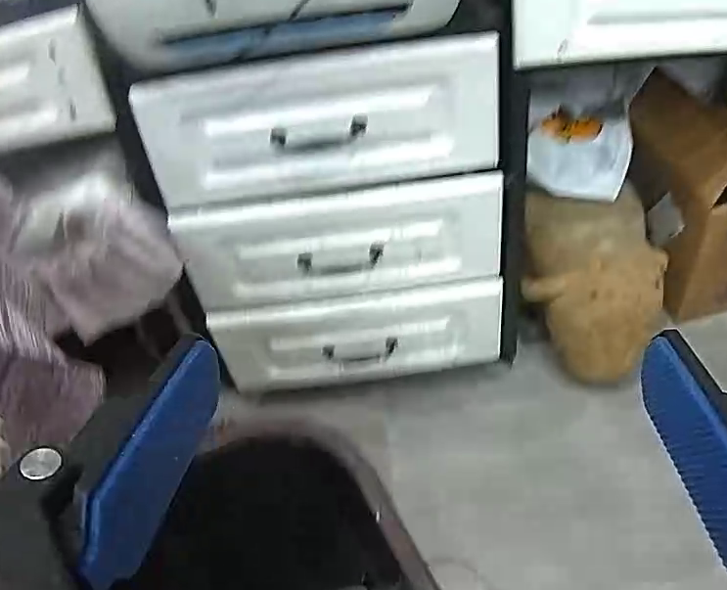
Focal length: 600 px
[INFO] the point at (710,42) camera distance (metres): 0.612
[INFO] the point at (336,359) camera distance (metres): 0.928
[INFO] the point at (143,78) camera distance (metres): 0.622
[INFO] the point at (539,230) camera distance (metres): 0.907
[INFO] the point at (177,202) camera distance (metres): 0.738
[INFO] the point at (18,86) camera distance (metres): 0.603
